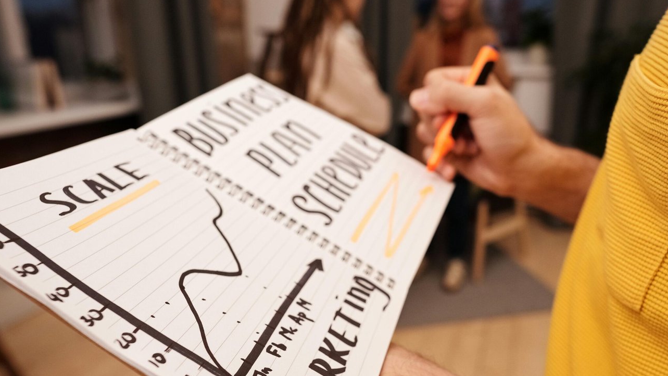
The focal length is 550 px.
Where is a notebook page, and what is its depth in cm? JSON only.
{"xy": [308, 172], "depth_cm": 47.0}
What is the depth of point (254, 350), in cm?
31.8
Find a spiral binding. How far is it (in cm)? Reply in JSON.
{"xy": [257, 202], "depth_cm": 41.3}
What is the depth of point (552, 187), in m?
0.580
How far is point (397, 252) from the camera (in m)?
0.439
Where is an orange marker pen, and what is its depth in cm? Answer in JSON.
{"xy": [461, 118], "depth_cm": 56.3}
